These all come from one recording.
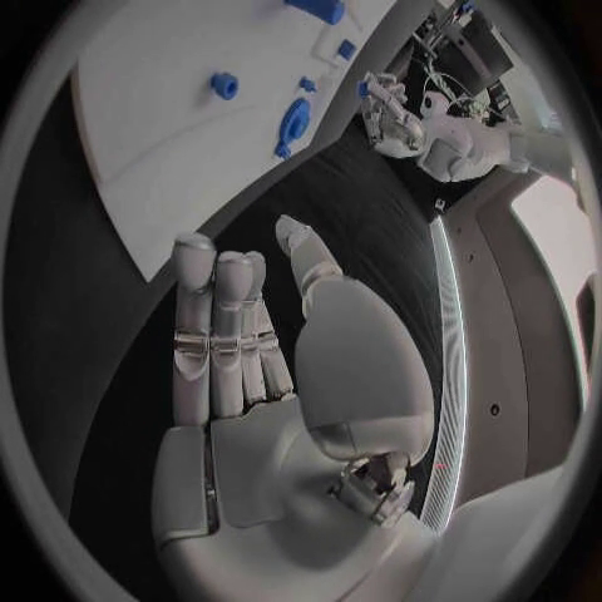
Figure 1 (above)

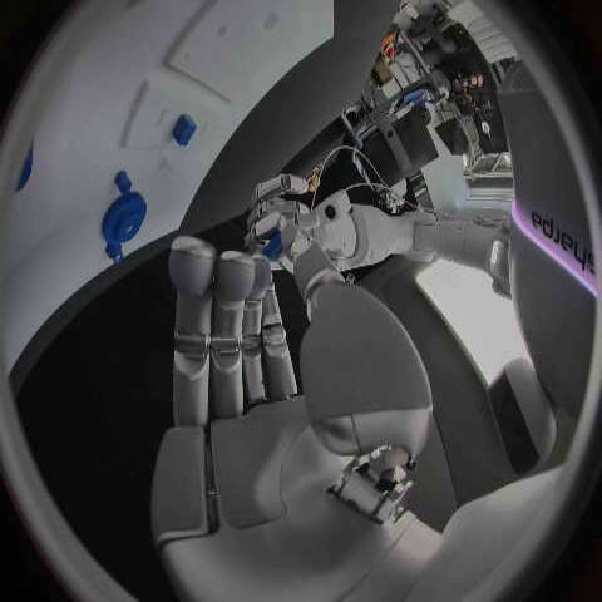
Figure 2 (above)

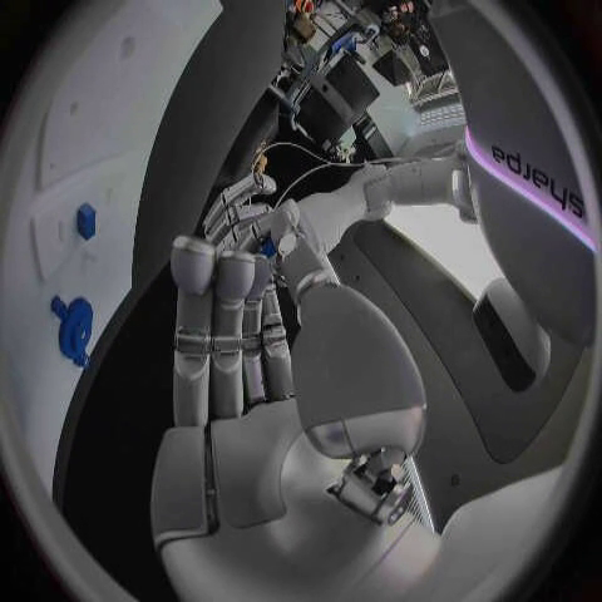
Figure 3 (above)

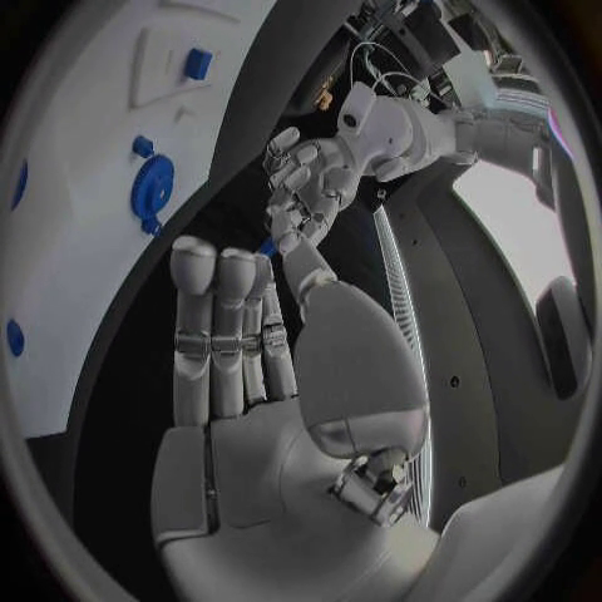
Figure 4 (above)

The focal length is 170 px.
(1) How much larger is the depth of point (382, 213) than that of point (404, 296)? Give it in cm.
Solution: About 77.7 cm.
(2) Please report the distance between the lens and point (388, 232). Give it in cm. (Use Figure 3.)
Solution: About 196.0 cm.
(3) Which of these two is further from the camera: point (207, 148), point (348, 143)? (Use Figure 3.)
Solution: Point (348, 143).
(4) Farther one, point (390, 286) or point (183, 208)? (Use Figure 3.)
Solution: Point (390, 286) is deeper.
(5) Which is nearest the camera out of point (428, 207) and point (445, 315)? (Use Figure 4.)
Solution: It's point (445, 315).
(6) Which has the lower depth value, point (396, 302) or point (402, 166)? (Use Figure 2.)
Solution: Point (402, 166) is closer to the camera.
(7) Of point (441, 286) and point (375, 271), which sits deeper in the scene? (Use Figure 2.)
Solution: Looks like point (375, 271).
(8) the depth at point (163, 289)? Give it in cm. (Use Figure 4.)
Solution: It's roughly 51.8 cm from the lens.
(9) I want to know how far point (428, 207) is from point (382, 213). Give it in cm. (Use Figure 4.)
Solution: Straight line: 92.1 cm.
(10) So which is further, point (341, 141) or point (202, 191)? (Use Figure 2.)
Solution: Point (341, 141).
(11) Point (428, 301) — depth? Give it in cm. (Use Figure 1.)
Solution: That's 148.2 cm.
